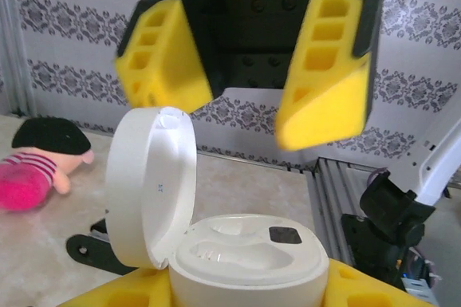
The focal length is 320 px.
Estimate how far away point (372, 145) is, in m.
0.75
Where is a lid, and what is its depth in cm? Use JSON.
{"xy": [143, 206], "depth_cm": 6.6}
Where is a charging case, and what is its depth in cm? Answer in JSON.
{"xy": [249, 273], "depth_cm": 6.5}
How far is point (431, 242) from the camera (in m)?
0.58
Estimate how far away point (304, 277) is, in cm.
6.6
